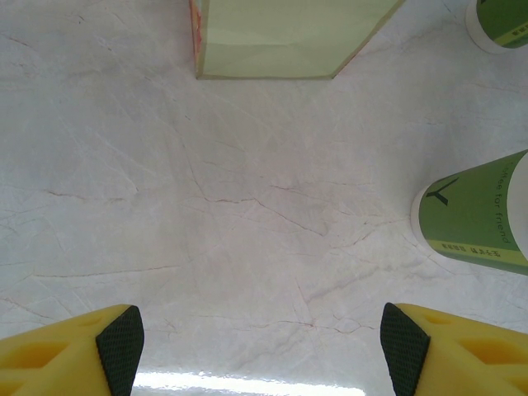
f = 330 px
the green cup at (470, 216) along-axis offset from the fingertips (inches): 4.2
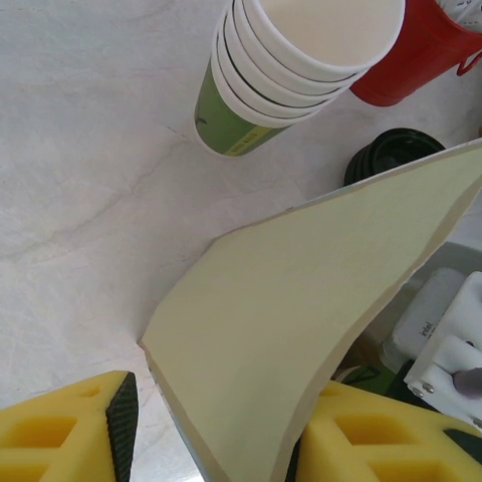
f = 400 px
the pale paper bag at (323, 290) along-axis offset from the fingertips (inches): 0.4
